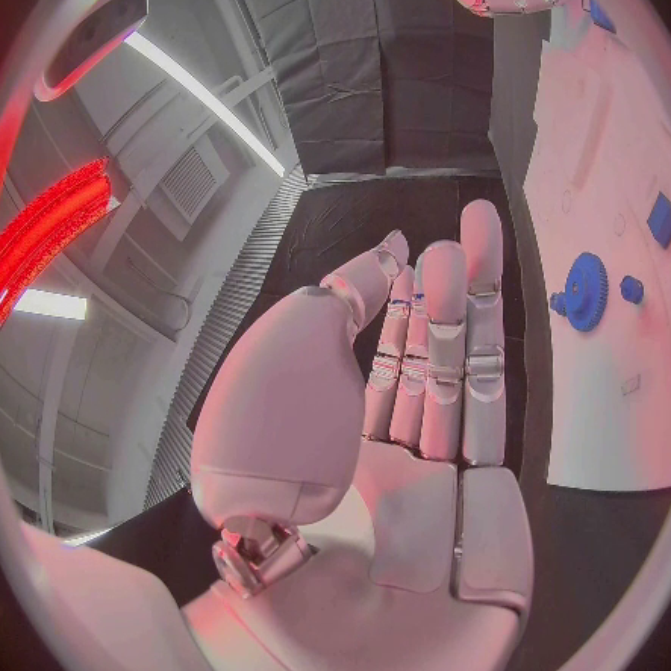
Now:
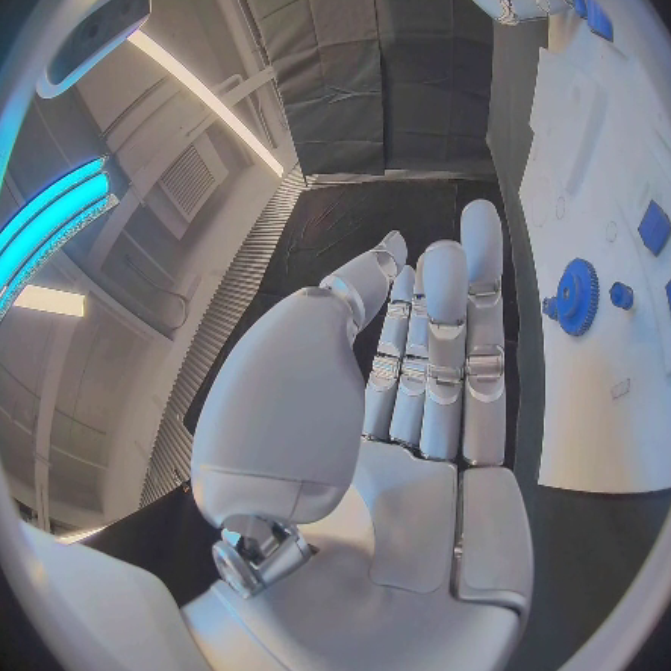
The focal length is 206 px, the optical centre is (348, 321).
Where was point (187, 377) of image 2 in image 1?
[190, 379]
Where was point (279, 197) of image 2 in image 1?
[280, 197]
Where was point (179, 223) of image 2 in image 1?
[181, 225]
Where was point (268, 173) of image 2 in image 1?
[270, 174]
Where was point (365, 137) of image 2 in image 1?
[366, 135]
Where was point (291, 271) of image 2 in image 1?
[293, 271]
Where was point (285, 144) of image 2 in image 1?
[286, 144]
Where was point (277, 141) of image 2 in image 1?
[278, 141]
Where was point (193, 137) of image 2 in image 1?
[193, 138]
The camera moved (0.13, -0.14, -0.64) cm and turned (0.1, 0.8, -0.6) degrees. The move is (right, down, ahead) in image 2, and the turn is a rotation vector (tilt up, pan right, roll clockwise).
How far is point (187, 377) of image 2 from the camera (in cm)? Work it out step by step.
In image 1: (190, 379)
Lens distortion: too large to triangulate
Estimated depth ~ 110.5 cm
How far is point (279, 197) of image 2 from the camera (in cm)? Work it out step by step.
In image 1: (280, 197)
Lens distortion: too large to triangulate
Estimated depth ~ 155.3 cm
